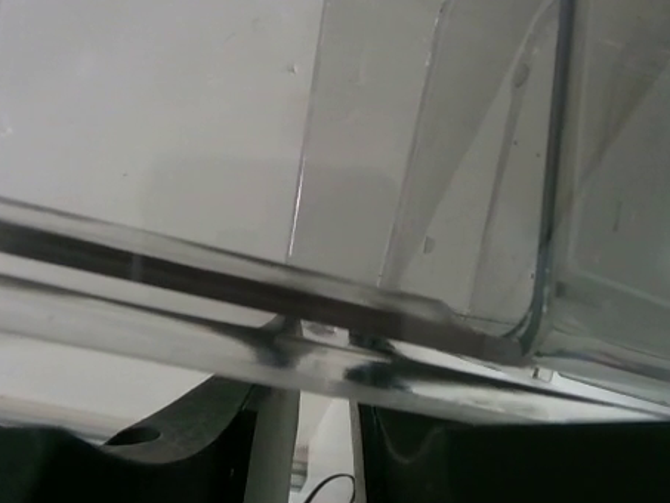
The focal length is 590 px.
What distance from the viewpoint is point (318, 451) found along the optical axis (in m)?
0.796

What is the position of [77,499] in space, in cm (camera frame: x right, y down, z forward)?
(-1.5, 1.5, 3.4)

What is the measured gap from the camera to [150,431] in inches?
2.94

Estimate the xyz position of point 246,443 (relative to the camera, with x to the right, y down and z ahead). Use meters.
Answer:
(-0.011, 0.024, 0.073)

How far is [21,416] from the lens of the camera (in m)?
0.758

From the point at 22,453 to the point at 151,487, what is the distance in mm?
14

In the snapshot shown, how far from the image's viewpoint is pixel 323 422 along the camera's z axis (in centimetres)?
81.5

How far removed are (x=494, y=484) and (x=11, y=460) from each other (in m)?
0.027

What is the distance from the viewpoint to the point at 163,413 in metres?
0.083

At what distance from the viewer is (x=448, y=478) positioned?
0.032 m

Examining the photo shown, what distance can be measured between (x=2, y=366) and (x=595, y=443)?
33.26 inches

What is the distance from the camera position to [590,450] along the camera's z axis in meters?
0.032

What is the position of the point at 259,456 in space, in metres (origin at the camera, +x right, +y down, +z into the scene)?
(-0.010, 0.027, 0.078)

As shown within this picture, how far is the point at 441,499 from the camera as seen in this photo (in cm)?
3.2

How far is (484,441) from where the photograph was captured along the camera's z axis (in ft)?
0.108
